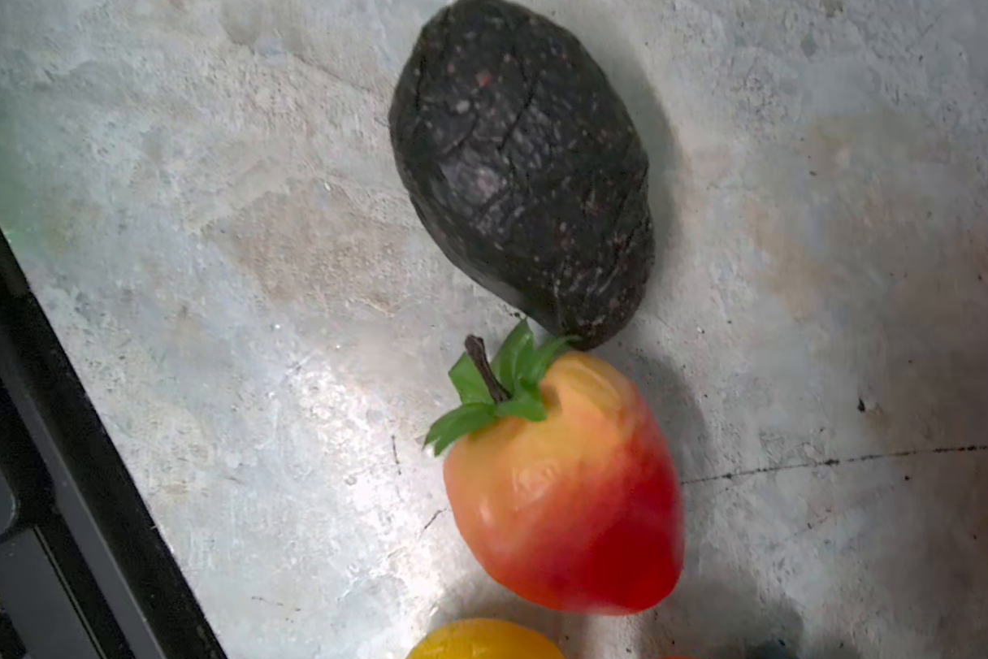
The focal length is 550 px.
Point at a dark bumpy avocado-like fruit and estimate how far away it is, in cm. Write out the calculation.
Pixel: (520, 153)
Opposite edges: (431, 234), (626, 109)
Size in the image = √((626 - 431)² + (234 - 109)²) = 232 px
Actual size ≈ 5.4 cm
Depth = focal length · actual size / size in the image = 550 · 5.4 / 232 = 12.8 cm
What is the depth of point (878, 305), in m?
0.17
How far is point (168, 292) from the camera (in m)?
0.17
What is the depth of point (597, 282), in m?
0.14
